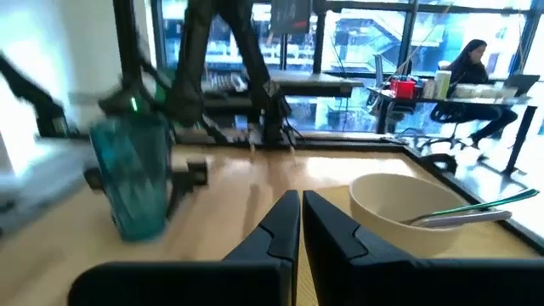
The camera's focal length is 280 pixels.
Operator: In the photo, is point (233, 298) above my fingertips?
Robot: No.
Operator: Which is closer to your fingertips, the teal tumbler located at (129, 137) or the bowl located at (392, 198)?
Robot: The teal tumbler is nearest.
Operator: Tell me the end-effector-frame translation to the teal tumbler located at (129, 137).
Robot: It's 0.189 m left, 0.042 m down and 0.222 m forward in the gripper's frame.
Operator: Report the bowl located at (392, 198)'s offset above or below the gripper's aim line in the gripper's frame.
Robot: The up/down offset of the bowl located at (392, 198) from the tool axis, in the gripper's frame, is 0.159 m down.
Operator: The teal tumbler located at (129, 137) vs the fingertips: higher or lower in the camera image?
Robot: In the camera image, the teal tumbler located at (129, 137) appears higher than the fingertips.
